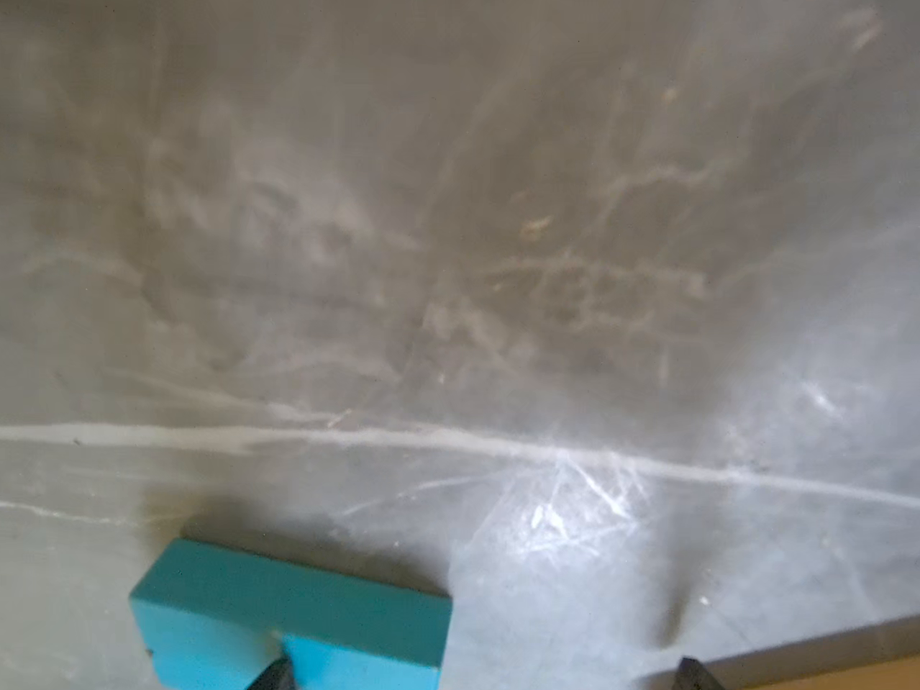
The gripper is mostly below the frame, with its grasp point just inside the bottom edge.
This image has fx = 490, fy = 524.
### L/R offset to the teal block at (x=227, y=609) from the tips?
left by 4.7 centimetres

